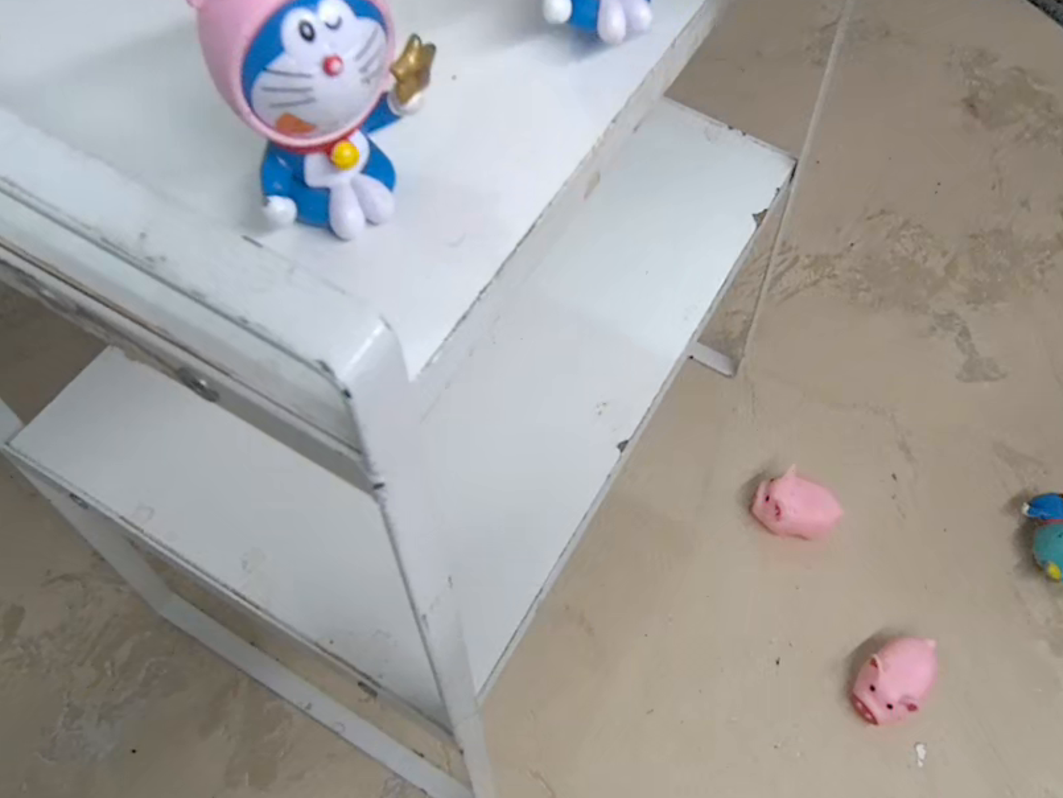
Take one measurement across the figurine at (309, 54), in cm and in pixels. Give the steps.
Real size ≈ 2.8 cm
Edge pixels: (224, 95), (390, 17)
Apparent size = √((390 − 224)² + (95 − 17)²) = 183 px
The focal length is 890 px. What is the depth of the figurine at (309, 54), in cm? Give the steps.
Distance = focal length × real size ÷ apparent size = 890 × 2.8 ÷ 183 = 13.6 cm
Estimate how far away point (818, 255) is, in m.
0.616
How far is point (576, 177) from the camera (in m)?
0.175
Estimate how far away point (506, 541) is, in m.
0.321
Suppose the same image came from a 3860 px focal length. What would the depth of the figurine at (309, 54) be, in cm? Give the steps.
Distance = focal length × real size ÷ apparent size = 3860 × 2.8 ÷ 183 = 59.1 cm
